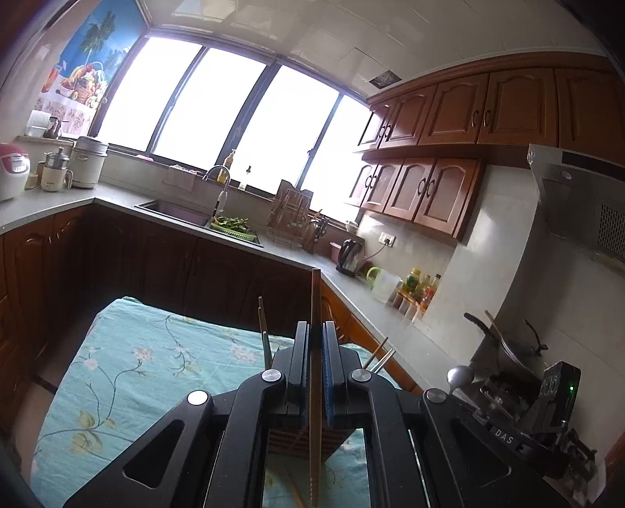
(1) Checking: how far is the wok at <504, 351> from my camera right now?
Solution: The depth is 60.0 cm.
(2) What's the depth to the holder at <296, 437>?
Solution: I'd estimate 29.3 cm.
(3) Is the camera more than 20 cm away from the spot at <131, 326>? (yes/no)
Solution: yes
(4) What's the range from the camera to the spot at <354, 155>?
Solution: 189.0 cm or so.
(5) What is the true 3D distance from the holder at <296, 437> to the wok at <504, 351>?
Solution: I get 70.8 cm.
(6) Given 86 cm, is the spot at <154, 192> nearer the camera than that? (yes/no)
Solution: no
